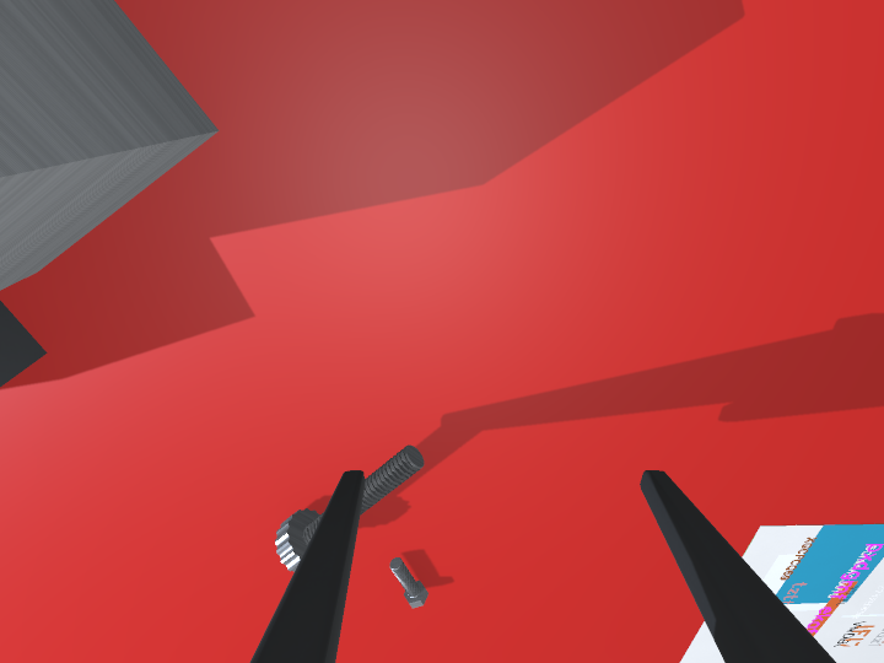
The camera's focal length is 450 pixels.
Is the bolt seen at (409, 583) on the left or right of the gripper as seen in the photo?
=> Confirmed: left.
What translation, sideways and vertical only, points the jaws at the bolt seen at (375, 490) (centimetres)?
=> The move is 4 centimetres to the left and 1 centimetre down.
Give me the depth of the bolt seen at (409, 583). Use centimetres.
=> The camera is 16 centimetres from the bolt seen at (409, 583).
